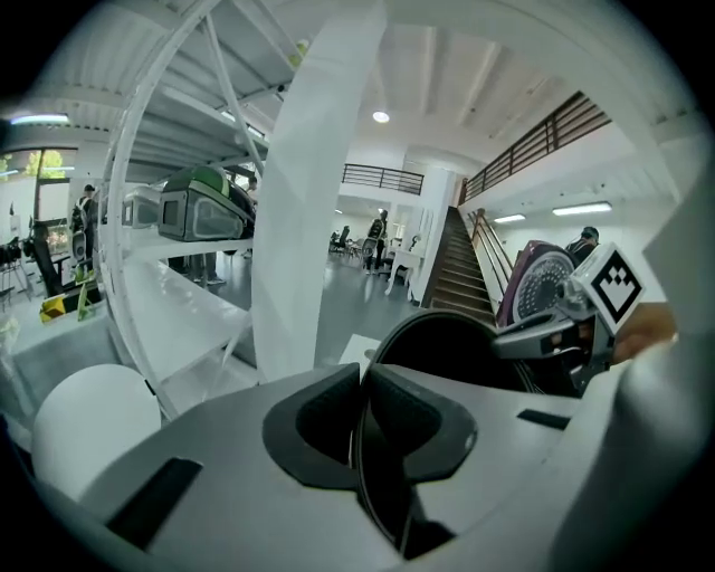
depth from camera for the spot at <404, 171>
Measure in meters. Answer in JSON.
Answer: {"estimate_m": 5.04}
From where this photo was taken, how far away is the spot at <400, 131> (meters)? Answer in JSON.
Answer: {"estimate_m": 4.41}
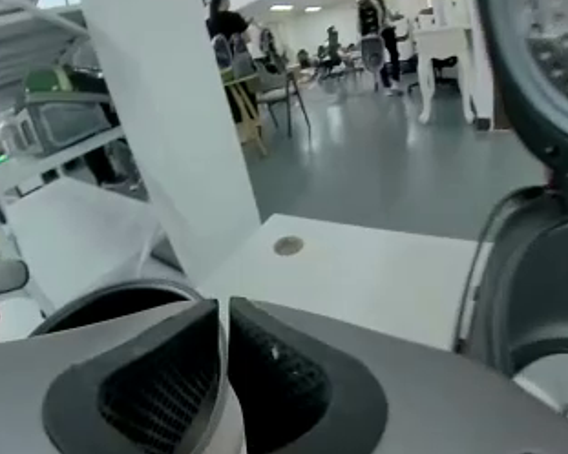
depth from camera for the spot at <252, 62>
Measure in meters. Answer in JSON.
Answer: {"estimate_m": 2.08}
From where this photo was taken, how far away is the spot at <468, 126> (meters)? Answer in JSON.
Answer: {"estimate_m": 2.06}
